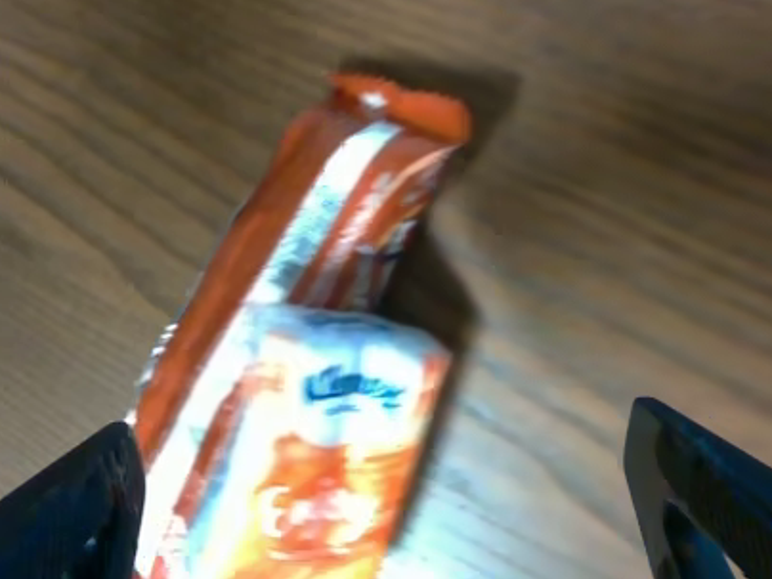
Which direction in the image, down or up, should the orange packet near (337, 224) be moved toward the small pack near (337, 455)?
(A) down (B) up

A

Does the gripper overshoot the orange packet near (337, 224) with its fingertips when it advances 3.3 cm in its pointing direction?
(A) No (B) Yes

A

